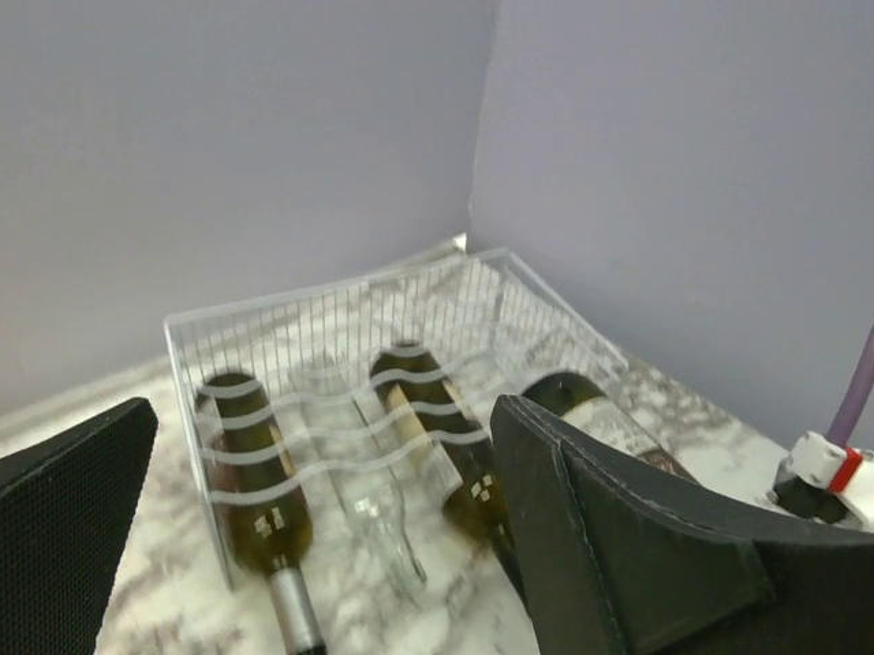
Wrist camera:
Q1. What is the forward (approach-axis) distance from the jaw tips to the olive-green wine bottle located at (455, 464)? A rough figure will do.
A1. 16 centimeters

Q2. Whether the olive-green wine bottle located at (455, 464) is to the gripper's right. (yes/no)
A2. yes

